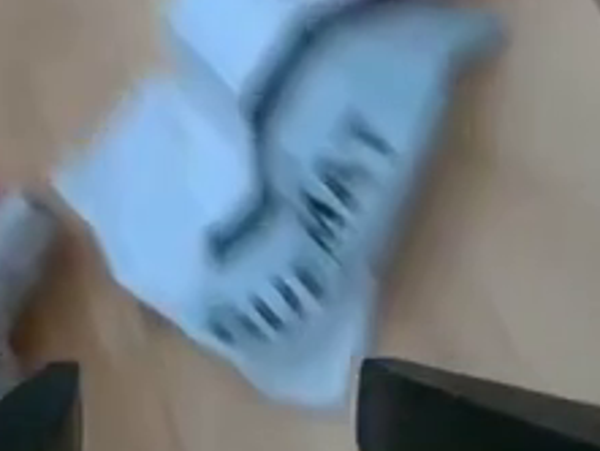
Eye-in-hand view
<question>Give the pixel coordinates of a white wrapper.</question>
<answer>(283,213)</answer>
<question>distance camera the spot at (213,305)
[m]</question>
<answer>0.197</answer>
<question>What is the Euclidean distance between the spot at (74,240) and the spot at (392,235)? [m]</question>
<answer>0.085</answer>
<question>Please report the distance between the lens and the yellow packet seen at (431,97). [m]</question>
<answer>yellow packet not visible</answer>
